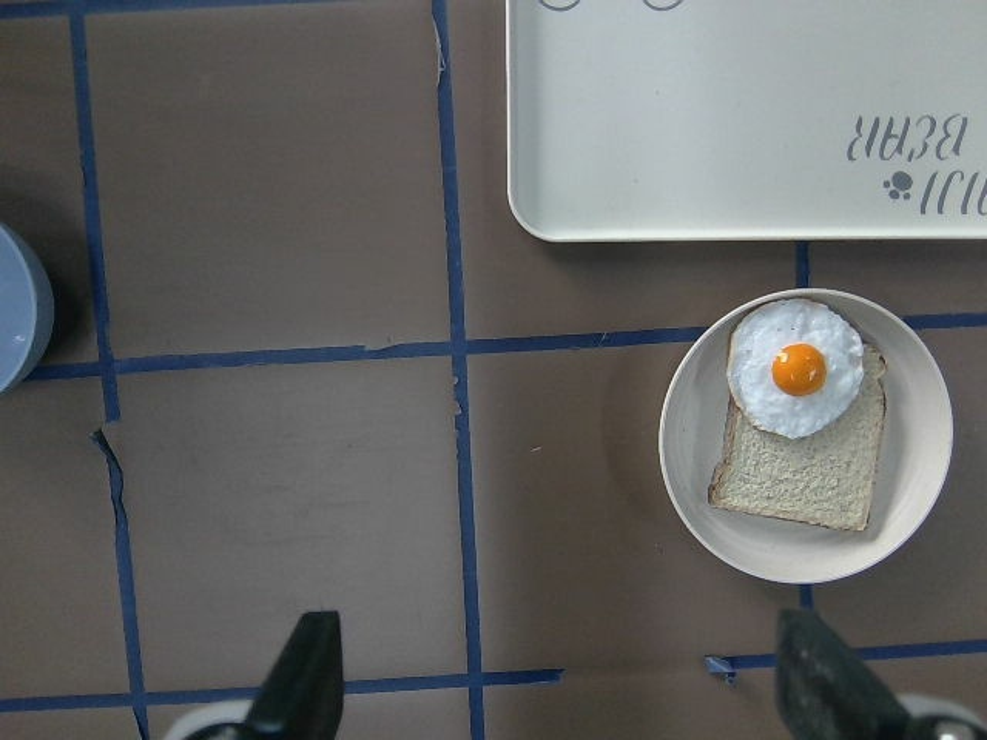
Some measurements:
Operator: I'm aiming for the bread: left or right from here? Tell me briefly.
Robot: The answer is right.
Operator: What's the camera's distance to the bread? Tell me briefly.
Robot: Somewhere near 19.2 inches.
